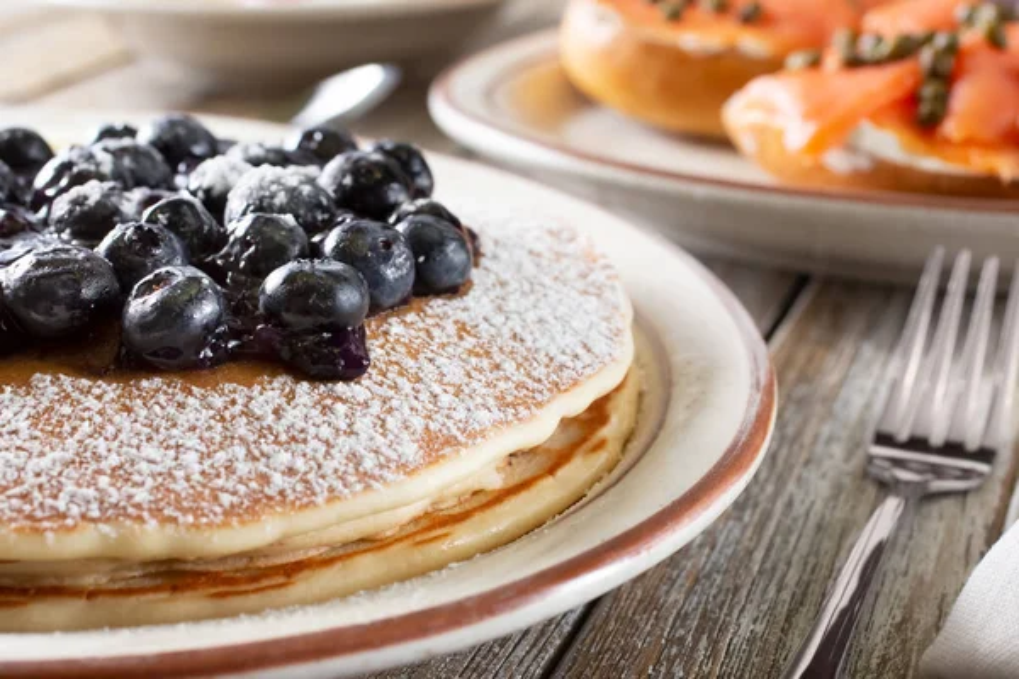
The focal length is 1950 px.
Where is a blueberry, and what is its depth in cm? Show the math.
Position in the image: (282, 197)
Opposite edges: (231, 190), (335, 206)
Span in pixels = √((335 − 231)² + (206 − 190)²) = 105 px
Real span ≈ 1.4 cm
Distance from the camera = focal length × real span / span in pixels = 1950 × 1.4 / 105 = 26.0 cm
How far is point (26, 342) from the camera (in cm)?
24.8
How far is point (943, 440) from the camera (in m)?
0.30
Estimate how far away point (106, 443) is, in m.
0.23
